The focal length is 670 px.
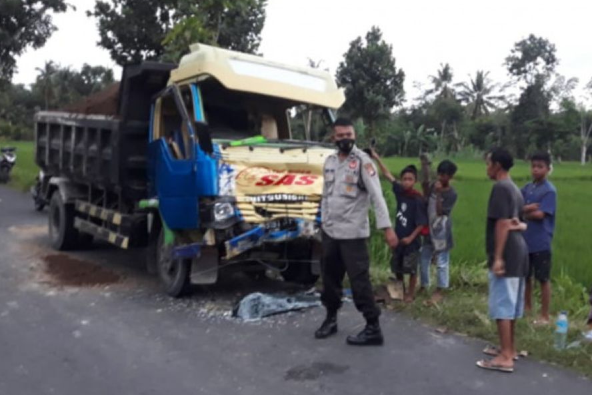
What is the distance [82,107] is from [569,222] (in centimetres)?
829

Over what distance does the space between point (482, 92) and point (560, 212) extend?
46.9 m

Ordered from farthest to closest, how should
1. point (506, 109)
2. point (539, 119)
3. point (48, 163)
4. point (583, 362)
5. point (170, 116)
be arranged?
point (506, 109) > point (539, 119) > point (48, 163) > point (170, 116) > point (583, 362)

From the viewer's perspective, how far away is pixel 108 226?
27.3 feet

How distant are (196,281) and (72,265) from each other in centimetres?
277

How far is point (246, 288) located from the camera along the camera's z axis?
286 inches

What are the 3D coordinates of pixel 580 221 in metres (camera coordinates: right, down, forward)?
(5.09, 0.44, 11.82)

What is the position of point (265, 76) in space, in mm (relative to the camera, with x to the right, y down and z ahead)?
(-317, -1247, 6969)

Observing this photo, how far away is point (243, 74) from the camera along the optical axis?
6.78 metres

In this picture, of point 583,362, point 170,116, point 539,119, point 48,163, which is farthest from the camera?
point 539,119

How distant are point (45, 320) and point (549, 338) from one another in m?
4.29

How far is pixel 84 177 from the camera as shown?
877 cm

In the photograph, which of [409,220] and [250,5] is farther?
[250,5]

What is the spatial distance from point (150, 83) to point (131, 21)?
401 inches

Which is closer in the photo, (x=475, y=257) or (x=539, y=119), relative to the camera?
(x=475, y=257)

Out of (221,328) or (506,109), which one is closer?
(221,328)

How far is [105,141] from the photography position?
7.99 meters

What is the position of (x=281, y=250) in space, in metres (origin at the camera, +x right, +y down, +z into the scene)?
(-0.15, 0.53, 6.80)

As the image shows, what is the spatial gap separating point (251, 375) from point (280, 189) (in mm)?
2156

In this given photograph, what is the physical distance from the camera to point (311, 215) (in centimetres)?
640

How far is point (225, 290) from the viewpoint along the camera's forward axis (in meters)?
7.19

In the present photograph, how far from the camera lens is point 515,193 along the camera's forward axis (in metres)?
4.70

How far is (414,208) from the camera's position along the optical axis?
245 inches
